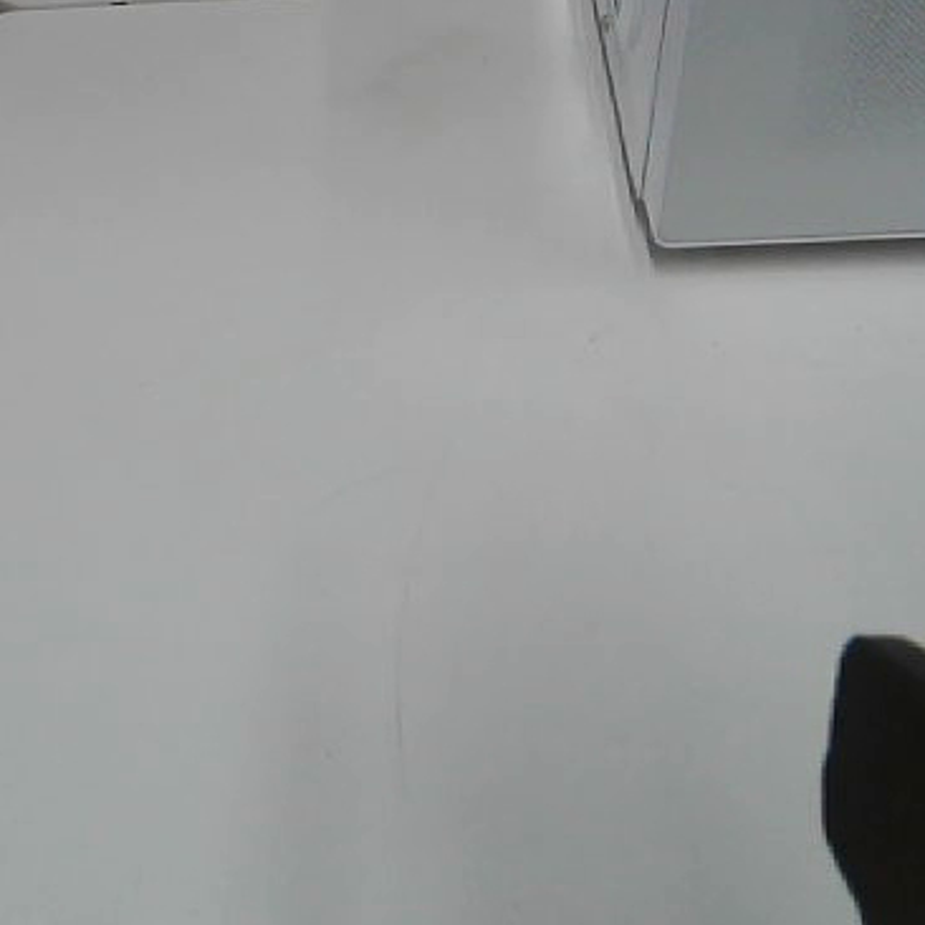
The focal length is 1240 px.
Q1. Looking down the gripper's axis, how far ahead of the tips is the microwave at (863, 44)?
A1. 36.2 cm

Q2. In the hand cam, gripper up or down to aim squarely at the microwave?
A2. up

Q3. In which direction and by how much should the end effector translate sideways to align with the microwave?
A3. right by 20.1 cm

